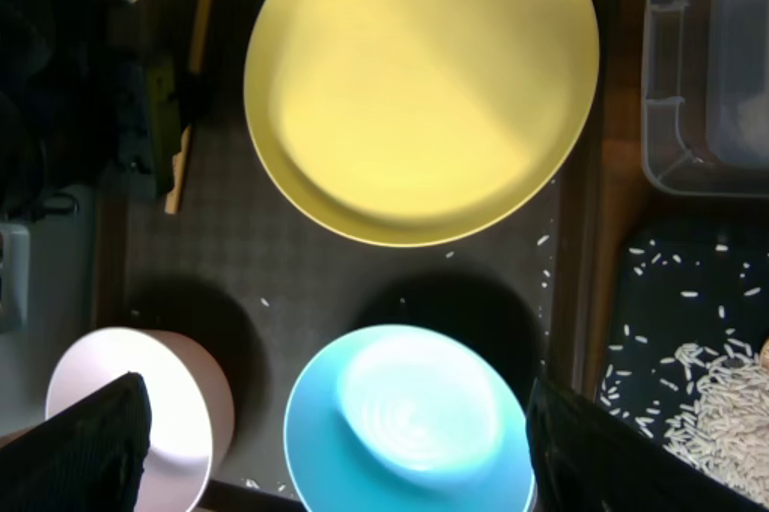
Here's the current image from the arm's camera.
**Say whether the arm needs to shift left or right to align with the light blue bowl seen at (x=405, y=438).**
Right.

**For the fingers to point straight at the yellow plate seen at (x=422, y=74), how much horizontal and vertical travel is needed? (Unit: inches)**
Right 1.9 inches, then up 1.6 inches.

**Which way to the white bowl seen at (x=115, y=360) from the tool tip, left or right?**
Left.

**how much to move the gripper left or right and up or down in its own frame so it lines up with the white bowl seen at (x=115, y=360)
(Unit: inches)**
Left 5.5 inches, then down 5.0 inches.

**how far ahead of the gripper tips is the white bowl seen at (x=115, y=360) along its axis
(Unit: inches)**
Around 7.0 inches.

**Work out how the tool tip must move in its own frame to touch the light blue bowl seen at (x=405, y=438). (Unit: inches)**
Right 1.6 inches, then down 5.7 inches, then forward 5.2 inches.

